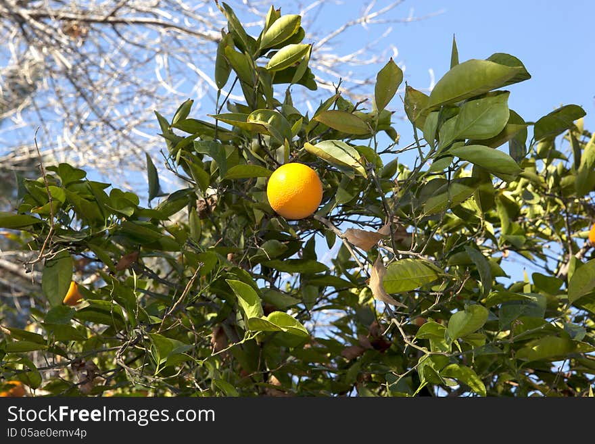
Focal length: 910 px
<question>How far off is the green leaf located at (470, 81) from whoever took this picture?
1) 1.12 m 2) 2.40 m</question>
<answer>1) 1.12 m</answer>
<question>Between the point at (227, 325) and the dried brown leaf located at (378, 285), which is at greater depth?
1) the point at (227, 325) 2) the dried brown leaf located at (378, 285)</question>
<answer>1) the point at (227, 325)</answer>
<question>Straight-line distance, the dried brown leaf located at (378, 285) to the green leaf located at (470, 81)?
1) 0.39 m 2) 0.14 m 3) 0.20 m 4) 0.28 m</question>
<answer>4) 0.28 m</answer>
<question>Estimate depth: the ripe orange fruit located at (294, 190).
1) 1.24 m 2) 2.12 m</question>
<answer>1) 1.24 m</answer>
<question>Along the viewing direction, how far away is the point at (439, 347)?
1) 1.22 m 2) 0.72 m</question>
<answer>1) 1.22 m</answer>
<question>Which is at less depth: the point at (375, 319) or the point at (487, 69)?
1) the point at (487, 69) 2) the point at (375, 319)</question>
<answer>1) the point at (487, 69)</answer>
